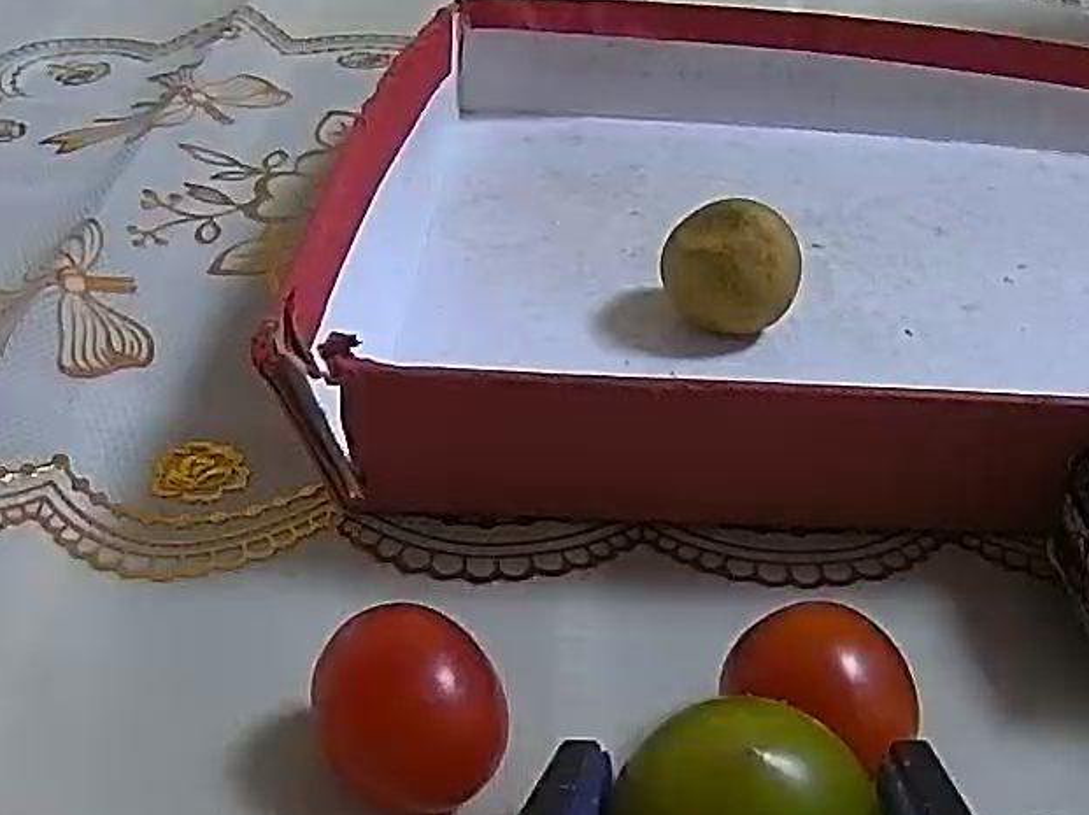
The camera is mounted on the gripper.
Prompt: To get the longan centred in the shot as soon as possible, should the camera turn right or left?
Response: Right

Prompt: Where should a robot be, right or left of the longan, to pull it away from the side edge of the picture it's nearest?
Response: Left

